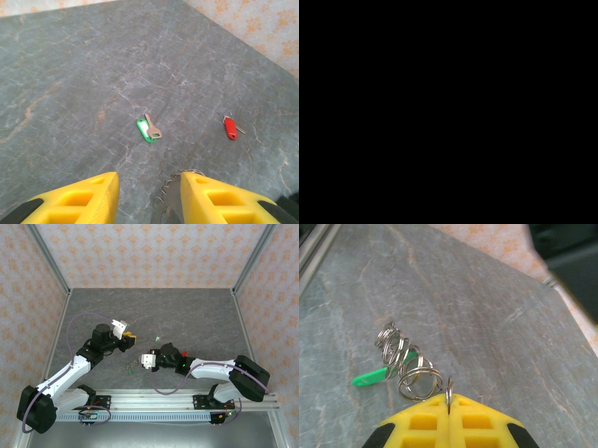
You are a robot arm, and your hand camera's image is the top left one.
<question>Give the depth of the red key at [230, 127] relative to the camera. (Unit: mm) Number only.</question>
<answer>364</answer>
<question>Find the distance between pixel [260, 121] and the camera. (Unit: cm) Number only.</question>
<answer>40.4</answer>
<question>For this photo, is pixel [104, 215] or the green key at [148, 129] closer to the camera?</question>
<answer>pixel [104, 215]</answer>
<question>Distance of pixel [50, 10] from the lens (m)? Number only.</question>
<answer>0.470</answer>
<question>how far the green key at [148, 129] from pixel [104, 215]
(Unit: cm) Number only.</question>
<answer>25.3</answer>
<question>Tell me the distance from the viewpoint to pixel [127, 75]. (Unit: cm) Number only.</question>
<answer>39.1</answer>
